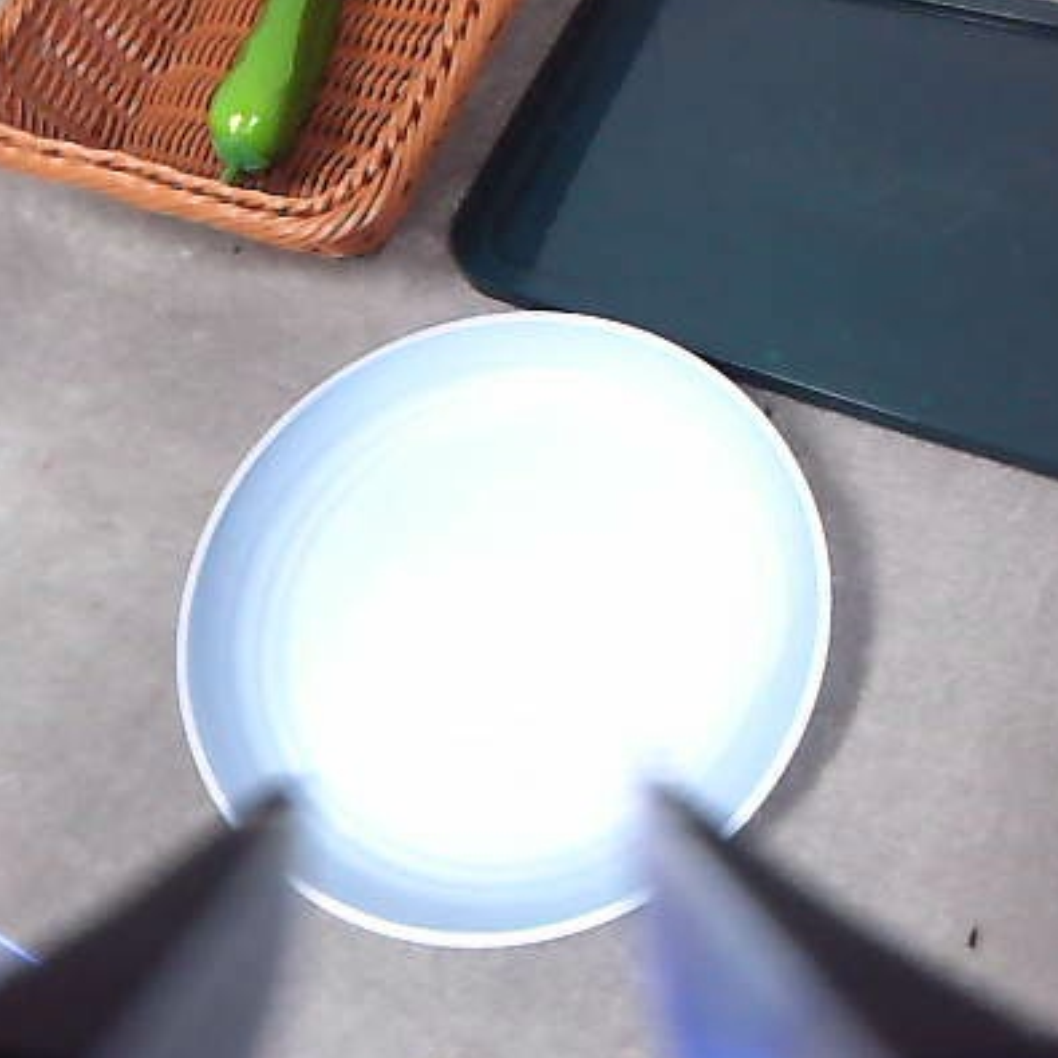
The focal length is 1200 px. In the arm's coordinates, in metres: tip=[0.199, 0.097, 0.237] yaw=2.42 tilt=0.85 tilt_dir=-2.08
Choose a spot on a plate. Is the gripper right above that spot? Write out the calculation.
Plate: at (512, 577)
Going straight down, the gripper lands at: (662, 1053)
Error right in the picture ~ -0.037 m
Error up in the picture ~ 0.139 m
Picture right, in the arm's axes = (cos(yaw), sin(yaw)) = (cos(2.42), sin(2.42)) = (-0.751, 0.661)
Picture up, in the arm's axes = (-sin(yaw), cos(yaw)) = (-0.661, -0.751)
Move = error right * picture right + error up * picture up = -0.037 * (-0.751, 0.661) + 0.139 * (-0.661, -0.751) = (-0.064, -0.129) m
New position = tip + move = (0.199, 0.097) + (-0.064, -0.129) = (0.135, -0.032) m
Distance to move = sqrt((-0.064)**2 + (-0.129)**2) = 0.144 m
Lined up (within 0.02 m)? 0.144 >= 0.02, so no
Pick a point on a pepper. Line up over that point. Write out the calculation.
Pepper: at (263, 105)
Going straight down, the gripper lands at: (662, 1053)
Error right in the picture ~ -0.114 m
Error up in the picture ~ 0.307 m
Picture right, in the arm's axes = (cos(yaw), sin(yaw)) = (cos(2.42), sin(2.42)) = (-0.751, 0.661)
Picture up, in the arm's axes = (-sin(yaw), cos(yaw)) = (-0.661, -0.751)
Move = error right * picture right + error up * picture up = -0.114 * (-0.751, 0.661) + 0.307 * (-0.661, -0.751) = (-0.117, -0.306) m
New position = tip + move = (0.199, 0.097) + (-0.117, -0.306) = (0.082, -0.209) m
Distance to move = sqrt((-0.117)**2 + (-0.306)**2) = 0.328 m
Lined up before moving (within 0.02 m)? 0.328 >= 0.02, so no
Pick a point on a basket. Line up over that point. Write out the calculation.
Basket: at (95, 68)
Going straight down, the gripper lands at: (662, 1053)
Error right in the picture ~ -0.191 m
Error up in the picture ~ 0.353 m
Picture right, in the arm's axes = (cos(yaw), sin(yaw)) = (cos(2.42), sin(2.42)) = (-0.751, 0.661)
Picture up, in the arm's axes = (-sin(yaw), cos(yaw)) = (-0.661, -0.751)
Move = error right * picture right + error up * picture up = -0.191 * (-0.751, 0.661) + 0.353 * (-0.661, -0.751) = (-0.090, -0.391) m
New position = tip + move = (0.199, 0.097) + (-0.090, -0.391) = (0.109, -0.294) m
Distance to move = sqrt((-0.090)**2 + (-0.391)**2) = 0.401 m
Lined up before moving (within 0.02 m)? 0.401 >= 0.02, so no
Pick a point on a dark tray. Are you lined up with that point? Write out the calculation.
Dark tray: at (995, 226)
Going straight down, the gripper lands at: (662, 1053)
Error right in the picture ~ 0.121 m
Error up in the picture ~ 0.240 m
Picture right, in the arm's axes = (cos(yaw), sin(yaw)) = (cos(2.42), sin(2.42)) = (-0.751, 0.661)
Picture up, in the arm's axes = (-sin(yaw), cos(yaw)) = (-0.661, -0.751)
Move = error right * picture right + error up * picture up = 0.121 * (-0.751, 0.661) + 0.240 * (-0.661, -0.751) = (-0.250, -0.100) m
New position = tip + move = (0.199, 0.097) + (-0.250, -0.100) = (-0.051, -0.003) m
Distance to move = sqrt((-0.250)**2 + (-0.100)**2) = 0.269 m
Lined up (within 0.02 m)? 0.269 >= 0.02, so no
